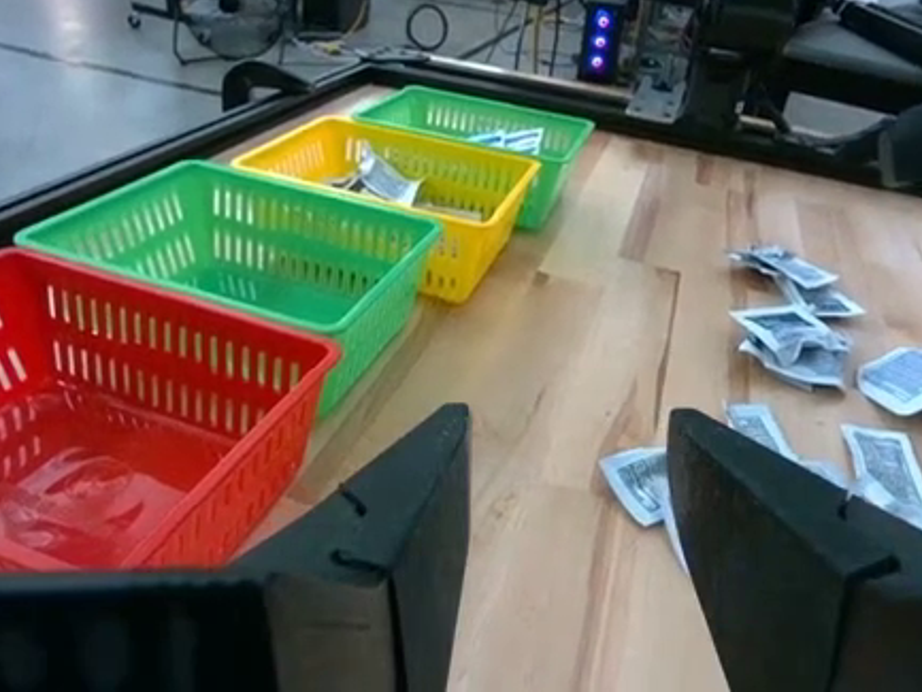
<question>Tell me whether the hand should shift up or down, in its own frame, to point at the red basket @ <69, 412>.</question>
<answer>down</answer>
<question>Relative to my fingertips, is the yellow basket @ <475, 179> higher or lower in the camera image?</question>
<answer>higher</answer>
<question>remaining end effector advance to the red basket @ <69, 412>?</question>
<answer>6.1 in</answer>
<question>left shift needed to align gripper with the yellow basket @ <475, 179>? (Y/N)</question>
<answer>Y</answer>
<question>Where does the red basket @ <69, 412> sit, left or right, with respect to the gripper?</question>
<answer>left</answer>
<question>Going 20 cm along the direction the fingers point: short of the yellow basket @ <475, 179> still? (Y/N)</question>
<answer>Y</answer>
